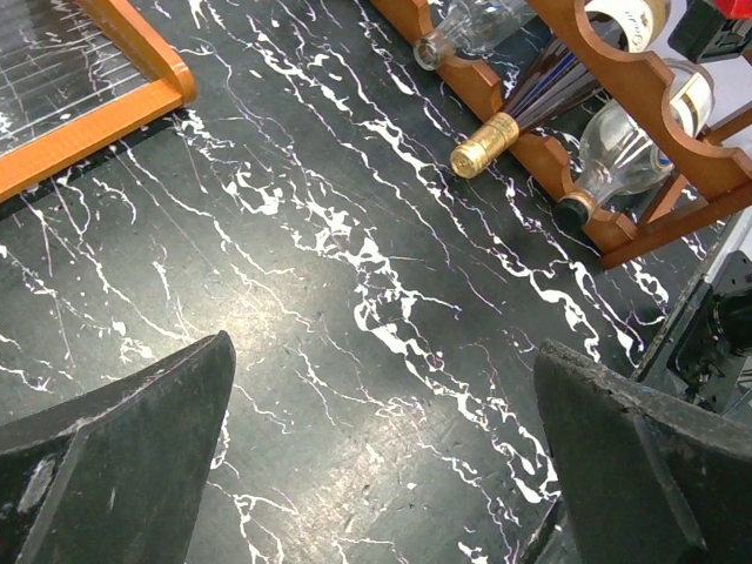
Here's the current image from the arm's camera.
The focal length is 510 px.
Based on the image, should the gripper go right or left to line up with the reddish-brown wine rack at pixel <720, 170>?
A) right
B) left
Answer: A) right
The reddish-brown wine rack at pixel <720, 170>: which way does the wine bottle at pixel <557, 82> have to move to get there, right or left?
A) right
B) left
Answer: A) right
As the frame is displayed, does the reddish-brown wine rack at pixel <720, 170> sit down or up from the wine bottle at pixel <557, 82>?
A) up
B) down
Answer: B) down
